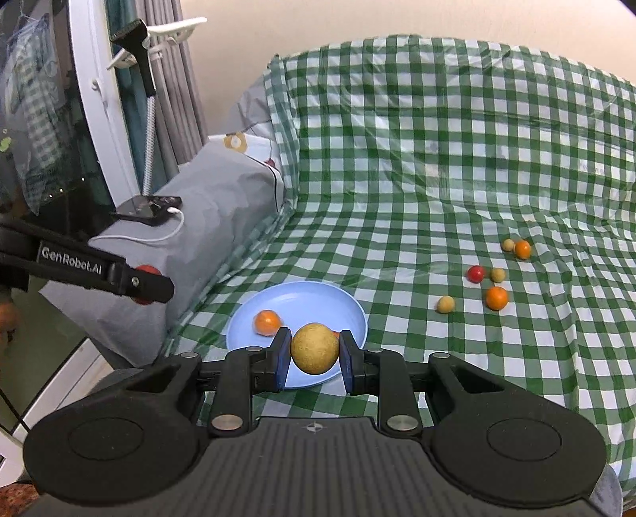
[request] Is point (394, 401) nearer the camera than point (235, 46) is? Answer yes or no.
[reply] Yes
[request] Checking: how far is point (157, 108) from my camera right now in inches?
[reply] About 28.6 inches.
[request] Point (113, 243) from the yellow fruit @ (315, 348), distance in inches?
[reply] It's about 16.5 inches.
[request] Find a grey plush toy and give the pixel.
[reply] I don't see any grey plush toy in this image.
